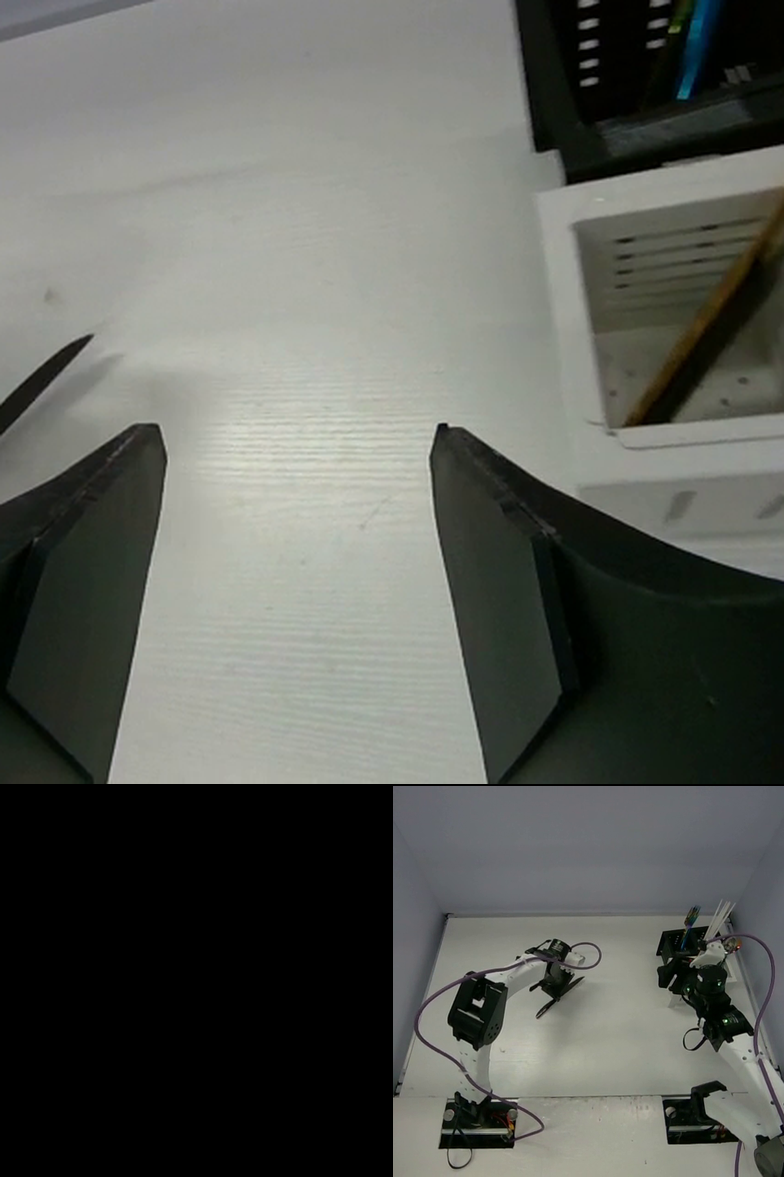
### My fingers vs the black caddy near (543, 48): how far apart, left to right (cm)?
Right by 9.6 centimeters.

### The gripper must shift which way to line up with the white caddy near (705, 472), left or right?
Right.

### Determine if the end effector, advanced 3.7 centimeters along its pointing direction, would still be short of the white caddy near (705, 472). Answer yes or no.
No.

